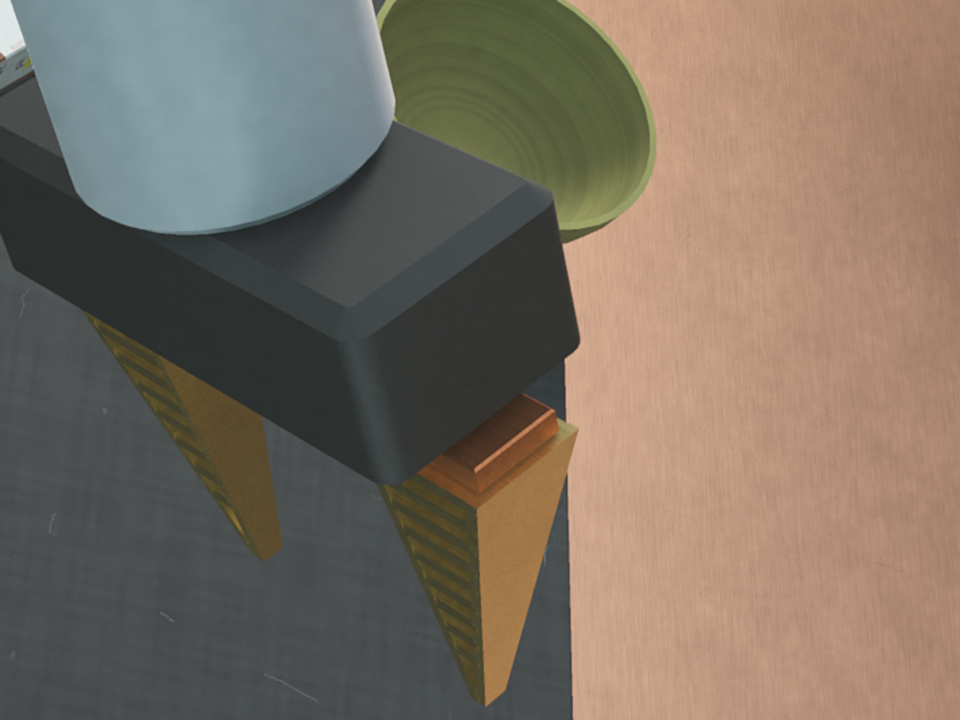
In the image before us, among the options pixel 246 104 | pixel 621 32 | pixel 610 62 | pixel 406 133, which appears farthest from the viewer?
pixel 621 32

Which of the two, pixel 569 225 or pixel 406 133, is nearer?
pixel 406 133

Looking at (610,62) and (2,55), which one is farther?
(610,62)

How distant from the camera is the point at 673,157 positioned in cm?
194.3

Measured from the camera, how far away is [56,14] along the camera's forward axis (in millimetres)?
412

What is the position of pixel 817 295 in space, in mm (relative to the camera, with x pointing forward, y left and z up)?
(1936, -273, 52)

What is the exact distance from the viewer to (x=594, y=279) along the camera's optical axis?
6.020 ft

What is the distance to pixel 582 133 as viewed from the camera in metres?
0.988

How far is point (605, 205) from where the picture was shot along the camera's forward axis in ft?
3.142

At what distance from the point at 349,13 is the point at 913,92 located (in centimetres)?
175.3

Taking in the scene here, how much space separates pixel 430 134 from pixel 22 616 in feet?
0.943

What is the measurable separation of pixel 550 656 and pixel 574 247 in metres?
0.992

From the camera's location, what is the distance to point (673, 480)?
1.767m

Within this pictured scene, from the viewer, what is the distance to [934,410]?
6.327ft

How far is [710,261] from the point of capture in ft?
6.238

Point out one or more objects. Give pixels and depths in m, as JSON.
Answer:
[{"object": "bowl", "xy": [526, 98], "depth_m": 0.995}]

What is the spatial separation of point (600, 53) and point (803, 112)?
1.091 metres

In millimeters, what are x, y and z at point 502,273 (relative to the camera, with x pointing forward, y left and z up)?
(431, -4, 16)
